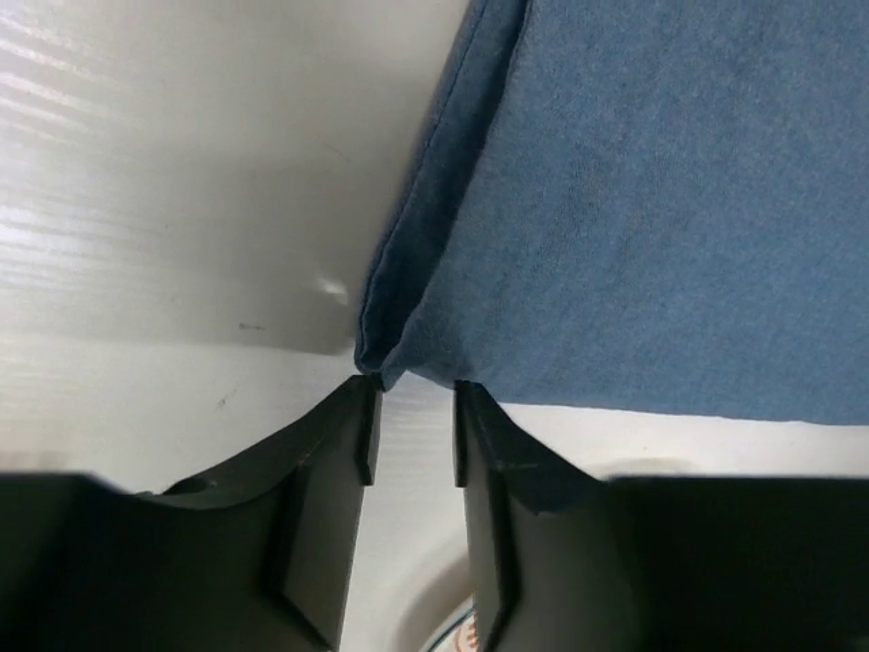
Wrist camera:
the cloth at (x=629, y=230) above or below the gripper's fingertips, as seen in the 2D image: Above.
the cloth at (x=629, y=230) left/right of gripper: Right.
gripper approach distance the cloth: 42mm.
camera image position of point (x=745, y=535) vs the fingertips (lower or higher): Lower.
